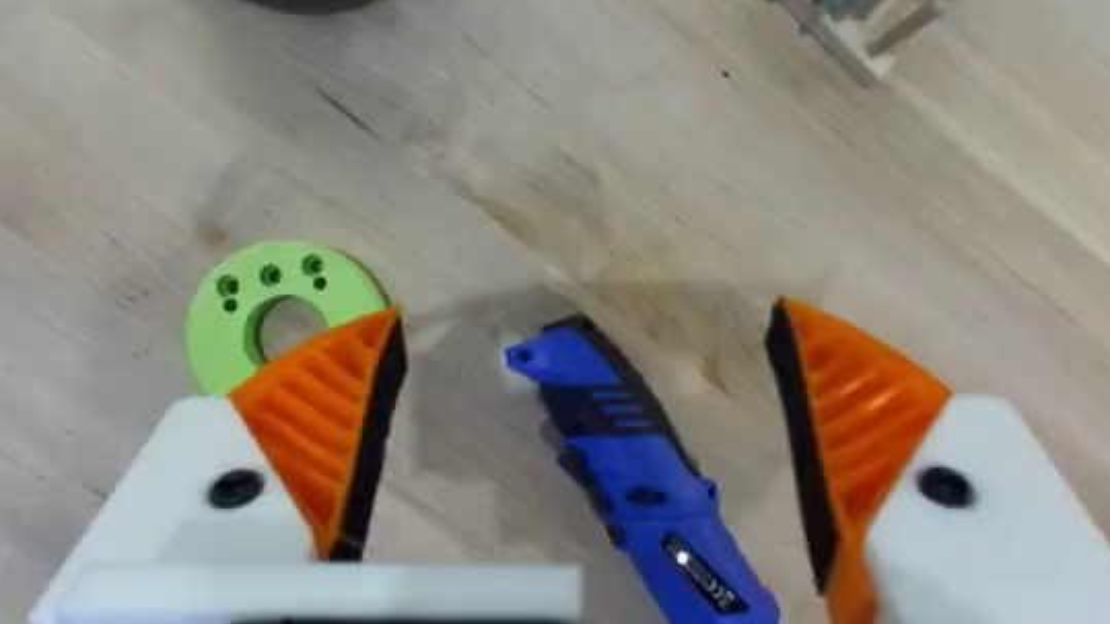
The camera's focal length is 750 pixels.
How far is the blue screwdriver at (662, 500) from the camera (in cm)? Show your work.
Real size ≈ 5.1 cm
Edges: (610, 535), (701, 475)
Apparent size = √((701 − 610)² + (535 − 475)²) = 109 px
Distance = focal length × real size ÷ apparent size = 750 × 5.1 ÷ 109 = 35.1 cm
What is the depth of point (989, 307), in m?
0.409
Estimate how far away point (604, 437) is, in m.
0.341
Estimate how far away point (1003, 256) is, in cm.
41.1
